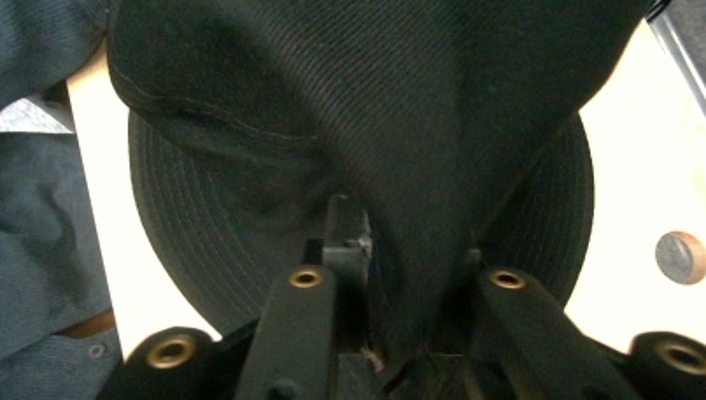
What is the depth value of the small brown round disc at <682, 257>? No need to be exact. Answer: 36 cm.
Guess how far the sleeve at <28, 230> is from the lens. No need to be exact. Answer: 36 cm.
What is the depth value of the surface at <677, 174>? No need to be exact. Answer: 37 cm.
